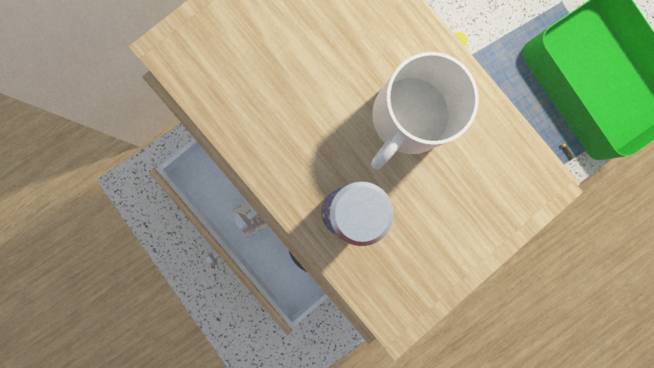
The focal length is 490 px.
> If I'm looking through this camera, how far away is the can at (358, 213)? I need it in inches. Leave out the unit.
15.7
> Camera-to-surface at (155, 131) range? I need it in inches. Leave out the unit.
61.6
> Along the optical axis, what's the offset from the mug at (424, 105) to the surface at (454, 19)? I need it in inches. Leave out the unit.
19.6
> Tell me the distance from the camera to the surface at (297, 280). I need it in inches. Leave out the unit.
38.1
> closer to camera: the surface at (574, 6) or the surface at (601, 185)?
surface at (574, 6)
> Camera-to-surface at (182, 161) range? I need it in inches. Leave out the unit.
37.9
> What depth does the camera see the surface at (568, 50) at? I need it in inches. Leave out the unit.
41.2
